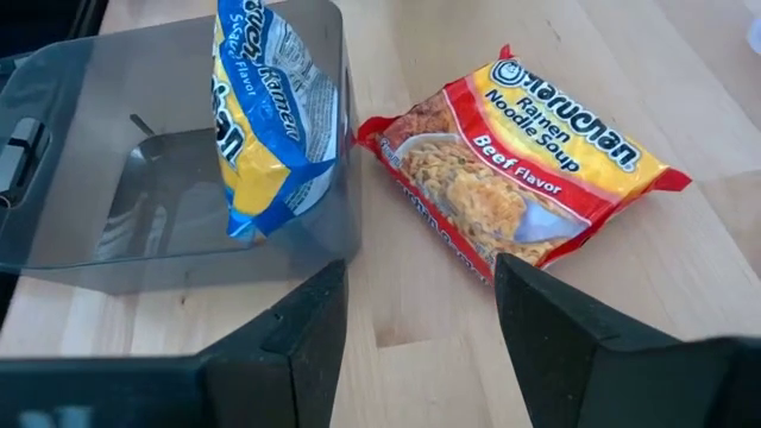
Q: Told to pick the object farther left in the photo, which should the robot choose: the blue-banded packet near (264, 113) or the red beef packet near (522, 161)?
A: the blue-banded packet
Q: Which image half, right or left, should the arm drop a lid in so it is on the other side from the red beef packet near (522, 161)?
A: left
